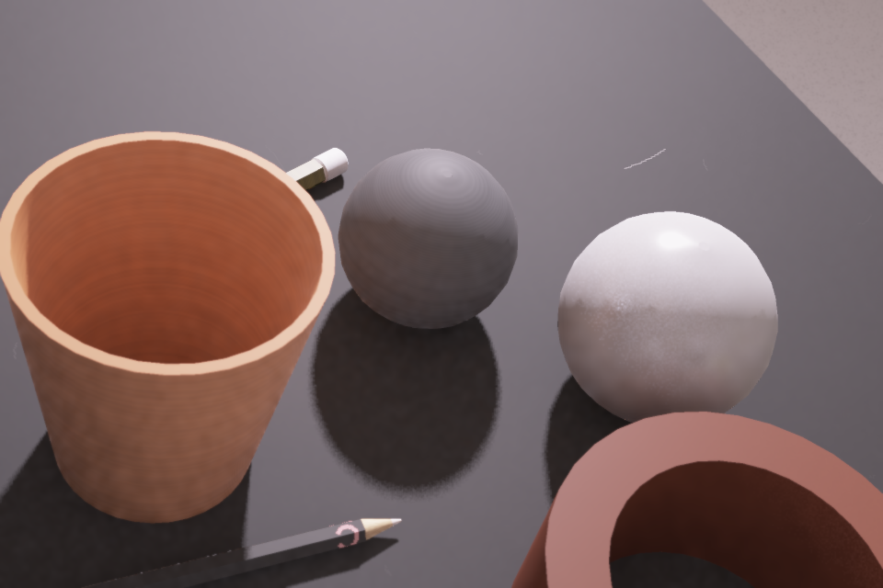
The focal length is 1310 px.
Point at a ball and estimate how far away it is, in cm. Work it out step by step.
Position in the image: (667, 317)
Edge pixels: (557, 326), (775, 304)
Span in pixels = √((775 - 557)² + (326 - 304)²) = 219 px
True span ≈ 6.4 cm
Depth = focal length · true span / span in pixels = 1310 · 6.4 / 219 = 38.3 cm
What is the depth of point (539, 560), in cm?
32.7
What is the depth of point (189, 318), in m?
0.380
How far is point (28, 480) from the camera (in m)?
0.361
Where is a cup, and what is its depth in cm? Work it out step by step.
Position in the image: (161, 293)
Edge pixels: (130, 133), (235, 487)
Span in pixels = √((235 - 130)² + (487 - 133)²) = 369 px
True span ≈ 10.1 cm
Depth = focal length · true span / span in pixels = 1310 · 10.1 / 369 = 35.9 cm
